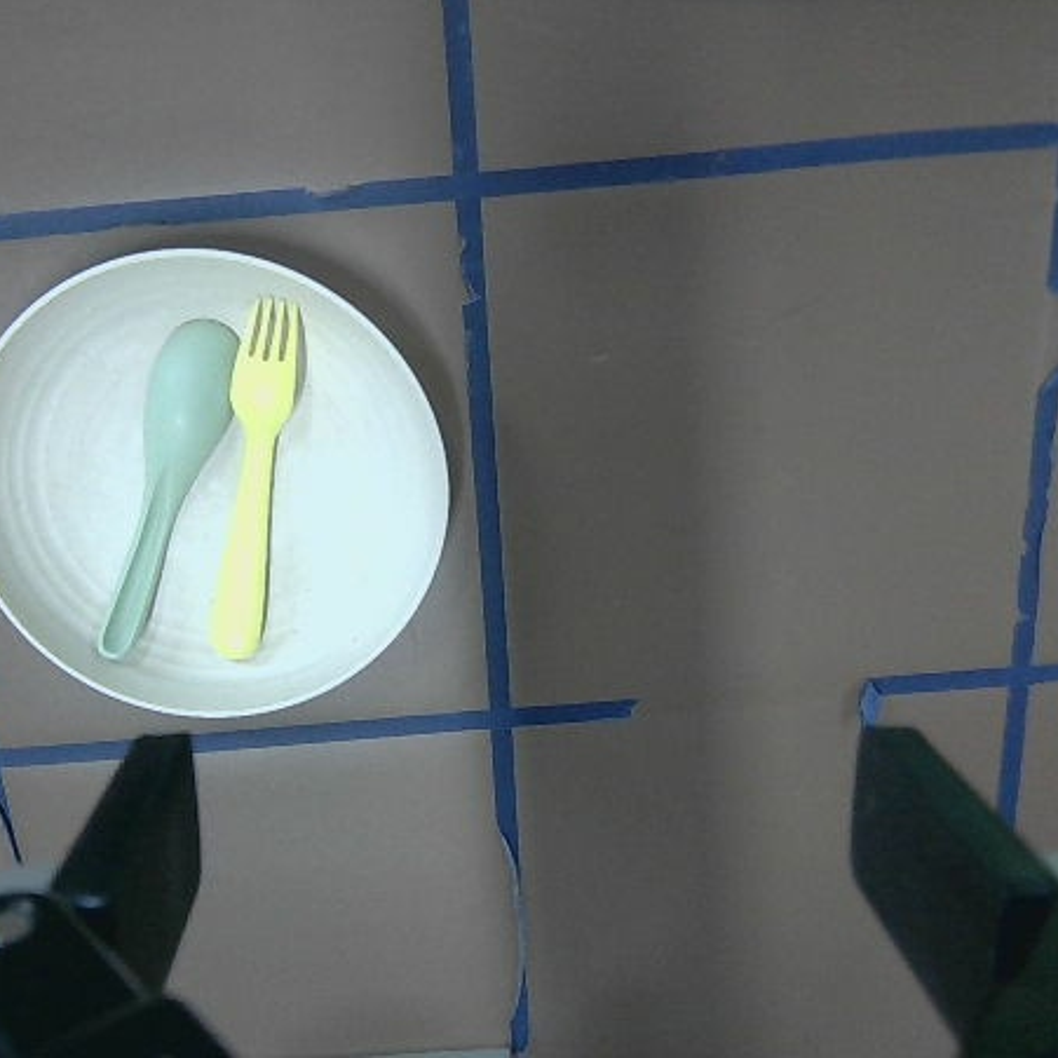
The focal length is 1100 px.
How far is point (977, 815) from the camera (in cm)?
11.8
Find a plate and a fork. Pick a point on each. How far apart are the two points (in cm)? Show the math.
Plate: pixel (52, 425), depth: about 45.8 cm
Fork: pixel (266, 376), depth: about 43.8 cm
Offset in the image plane: about 9.4 cm
Depth offset = 45.8 - 43.8 = 2.0 cm
Distance = sqrt(offset in the image plane^2 + depth offset^2) = sqrt(9.4^2 + 2.0^2) = 9.6 cm
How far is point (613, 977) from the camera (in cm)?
54.9
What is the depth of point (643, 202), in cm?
43.6
